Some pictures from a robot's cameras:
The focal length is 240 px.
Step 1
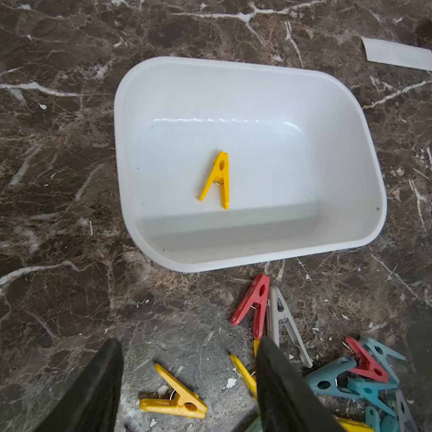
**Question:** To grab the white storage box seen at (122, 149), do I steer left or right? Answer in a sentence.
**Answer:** Pretty sure it's left.

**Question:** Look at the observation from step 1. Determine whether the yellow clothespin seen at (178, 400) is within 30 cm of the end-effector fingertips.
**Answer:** yes

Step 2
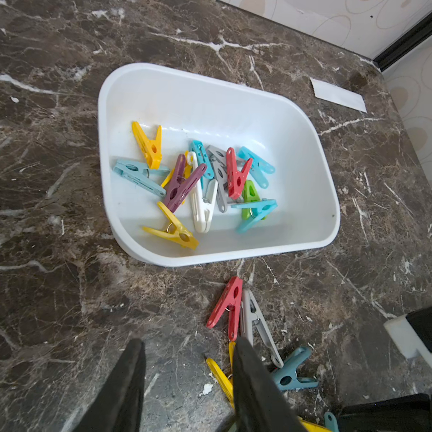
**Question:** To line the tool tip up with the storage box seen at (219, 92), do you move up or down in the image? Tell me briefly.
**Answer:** Looks like up.

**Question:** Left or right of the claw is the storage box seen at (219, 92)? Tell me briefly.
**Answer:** Confirmed: right.

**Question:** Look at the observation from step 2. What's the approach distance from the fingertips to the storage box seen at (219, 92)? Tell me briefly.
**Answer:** 21.0 cm forward.

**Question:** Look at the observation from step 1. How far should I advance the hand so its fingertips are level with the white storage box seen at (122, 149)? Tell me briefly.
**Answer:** Around 11.1 cm forward.

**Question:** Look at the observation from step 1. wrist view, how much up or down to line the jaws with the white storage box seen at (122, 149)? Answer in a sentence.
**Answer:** Nudge it 5.0 cm up.

